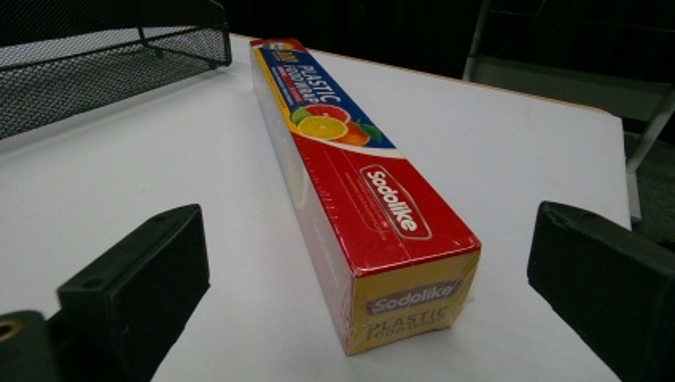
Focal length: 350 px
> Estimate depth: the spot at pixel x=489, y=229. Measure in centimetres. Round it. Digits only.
23
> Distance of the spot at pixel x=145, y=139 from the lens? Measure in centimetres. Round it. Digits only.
30
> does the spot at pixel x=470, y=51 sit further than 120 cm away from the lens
yep
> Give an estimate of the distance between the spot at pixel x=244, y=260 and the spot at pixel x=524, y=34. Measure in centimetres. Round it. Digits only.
199
